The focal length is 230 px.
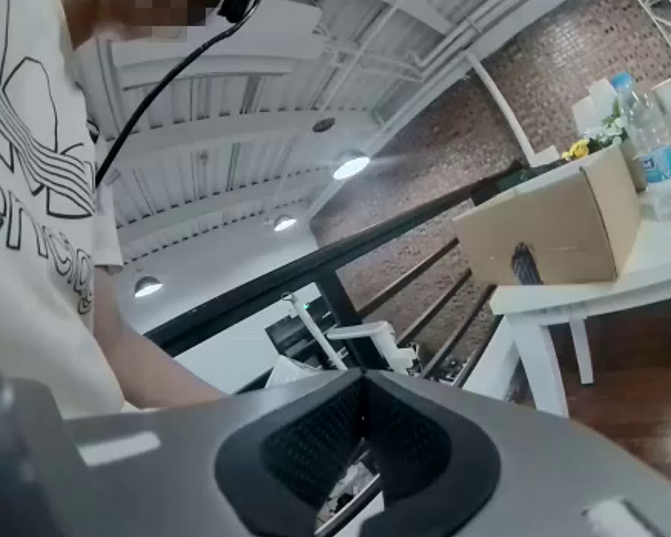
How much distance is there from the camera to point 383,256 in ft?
13.95

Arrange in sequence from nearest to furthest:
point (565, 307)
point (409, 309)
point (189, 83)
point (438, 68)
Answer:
point (565, 307), point (189, 83), point (438, 68), point (409, 309)

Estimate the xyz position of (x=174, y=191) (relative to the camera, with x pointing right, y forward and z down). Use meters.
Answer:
(-2.262, 2.862, -1.047)

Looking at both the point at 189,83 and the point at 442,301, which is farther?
the point at 189,83

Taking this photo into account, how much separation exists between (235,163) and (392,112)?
2379 mm

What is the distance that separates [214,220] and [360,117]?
323.5cm

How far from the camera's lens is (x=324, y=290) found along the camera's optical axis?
2.150 feet

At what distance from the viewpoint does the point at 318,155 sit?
371.2cm

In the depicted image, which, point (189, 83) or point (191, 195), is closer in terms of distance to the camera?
point (189, 83)

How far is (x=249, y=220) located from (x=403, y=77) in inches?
157.11

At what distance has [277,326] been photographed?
518.0cm

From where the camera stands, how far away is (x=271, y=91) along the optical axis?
2.03 metres

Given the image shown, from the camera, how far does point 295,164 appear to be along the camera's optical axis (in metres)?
3.67

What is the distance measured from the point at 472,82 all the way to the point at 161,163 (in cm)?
375.6

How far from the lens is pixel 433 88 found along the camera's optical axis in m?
2.35

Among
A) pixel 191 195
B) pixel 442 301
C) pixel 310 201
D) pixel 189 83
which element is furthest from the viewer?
pixel 310 201

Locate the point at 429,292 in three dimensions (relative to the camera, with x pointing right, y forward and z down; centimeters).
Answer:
(154.9, 363.8, 40.5)

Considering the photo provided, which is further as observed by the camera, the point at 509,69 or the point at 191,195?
the point at 191,195

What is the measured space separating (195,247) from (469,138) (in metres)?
5.00

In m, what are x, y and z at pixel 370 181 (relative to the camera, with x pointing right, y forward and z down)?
(0.594, 3.842, -1.515)

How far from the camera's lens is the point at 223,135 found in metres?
2.06

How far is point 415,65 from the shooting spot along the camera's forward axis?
2.09m

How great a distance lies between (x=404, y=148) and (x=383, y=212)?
1.16 meters
